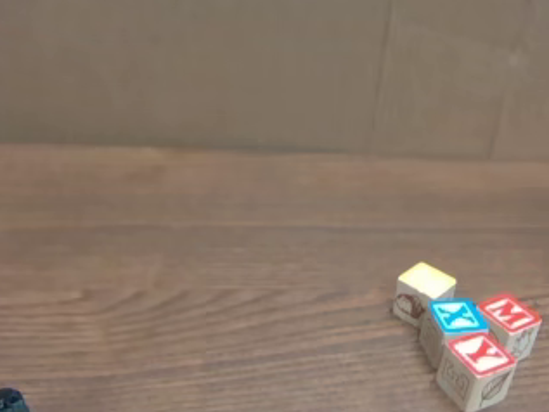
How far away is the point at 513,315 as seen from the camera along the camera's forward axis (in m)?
0.337

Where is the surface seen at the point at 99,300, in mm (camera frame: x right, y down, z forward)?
(-115, 63, 381)

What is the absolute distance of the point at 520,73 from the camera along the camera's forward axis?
1.972 feet

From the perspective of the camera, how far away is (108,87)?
0.595 metres

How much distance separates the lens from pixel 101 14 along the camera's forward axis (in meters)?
0.562

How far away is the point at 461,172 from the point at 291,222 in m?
0.225

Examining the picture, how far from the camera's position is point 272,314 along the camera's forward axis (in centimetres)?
37.6

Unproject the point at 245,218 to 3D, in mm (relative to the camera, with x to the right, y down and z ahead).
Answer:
(-24, 12, 487)

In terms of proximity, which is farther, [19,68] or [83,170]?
[19,68]

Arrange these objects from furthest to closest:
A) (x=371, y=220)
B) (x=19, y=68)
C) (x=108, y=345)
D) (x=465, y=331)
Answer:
(x=19, y=68) > (x=371, y=220) > (x=108, y=345) > (x=465, y=331)

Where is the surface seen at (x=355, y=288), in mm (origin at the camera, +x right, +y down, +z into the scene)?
(60, 60, 406)

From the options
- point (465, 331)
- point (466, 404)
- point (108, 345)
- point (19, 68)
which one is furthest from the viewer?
point (19, 68)

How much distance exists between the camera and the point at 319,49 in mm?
581

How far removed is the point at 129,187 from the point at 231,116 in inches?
5.74

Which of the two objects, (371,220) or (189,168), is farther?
(189,168)

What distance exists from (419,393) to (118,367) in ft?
0.576

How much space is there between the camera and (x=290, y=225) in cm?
47.9

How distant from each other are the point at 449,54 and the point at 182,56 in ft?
0.910

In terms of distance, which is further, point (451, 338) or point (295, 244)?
point (295, 244)

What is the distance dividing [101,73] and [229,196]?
0.642ft

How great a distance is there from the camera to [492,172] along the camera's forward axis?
60.3 centimetres

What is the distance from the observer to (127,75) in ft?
1.933

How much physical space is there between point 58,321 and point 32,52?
327 millimetres
